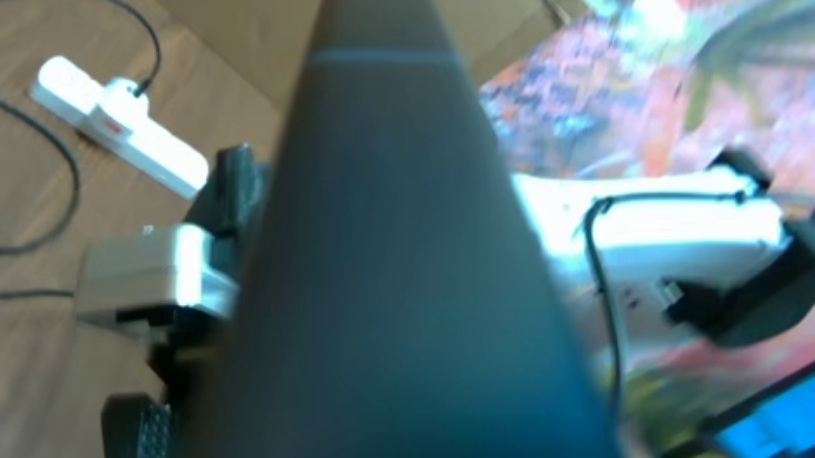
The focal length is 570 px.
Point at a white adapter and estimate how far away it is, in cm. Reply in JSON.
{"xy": [101, 110], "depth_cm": 56.8}
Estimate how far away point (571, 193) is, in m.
0.340
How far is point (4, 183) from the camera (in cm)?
48.0
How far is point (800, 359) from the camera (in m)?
1.223
